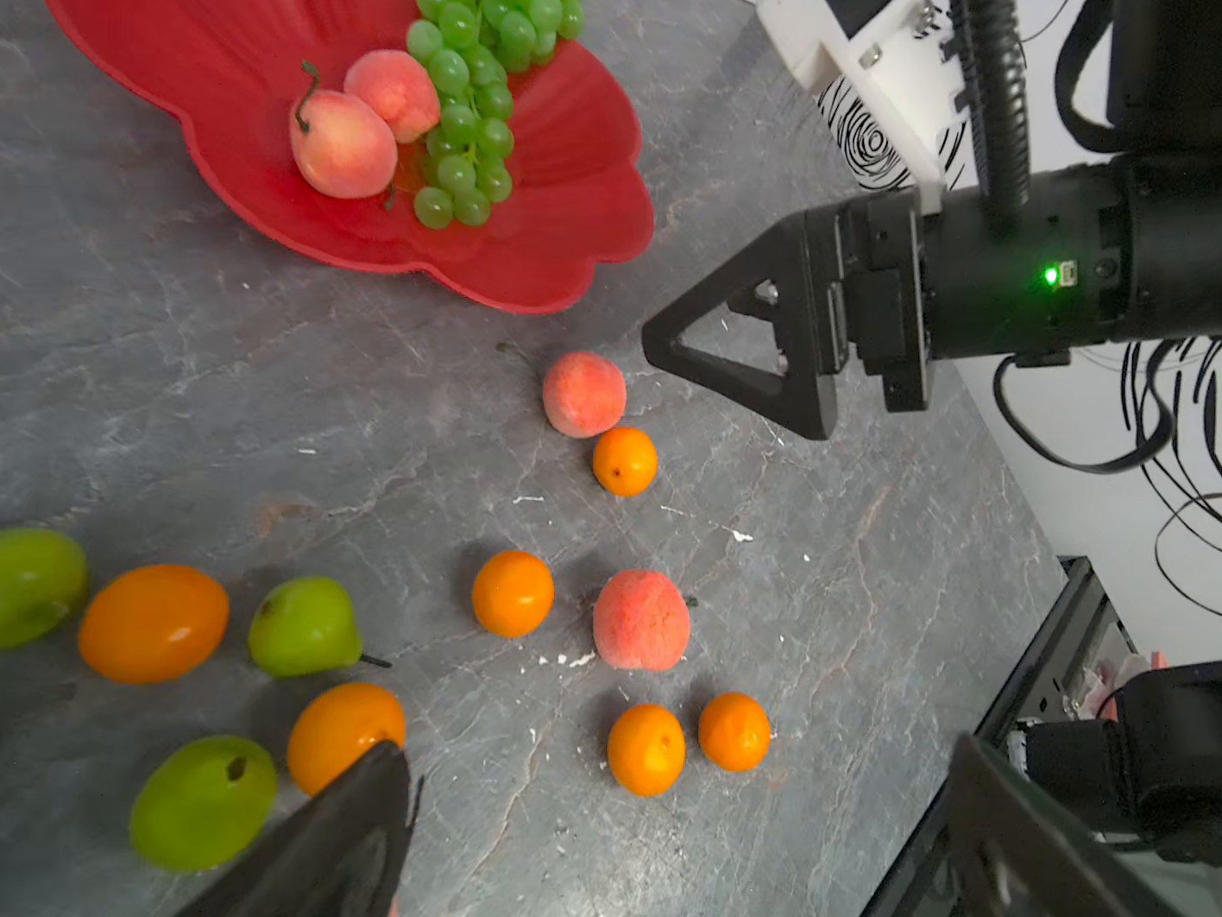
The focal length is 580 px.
Should I tell a person facing the camera to turn to their right from the peach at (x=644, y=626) to find the green apple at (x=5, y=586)? Answer: Yes.
Which has fewer pixel columns between it and the image's right edge: the green apple or the peach? Answer: The peach.
Towing the peach and the green apple away from the lens together, is the peach the trailing one? Answer: No.
Which half of the photo would a careless crop have to discard to lose the part of the red scalloped fruit bowl at (x=195, y=0), right or left? Answer: Left.
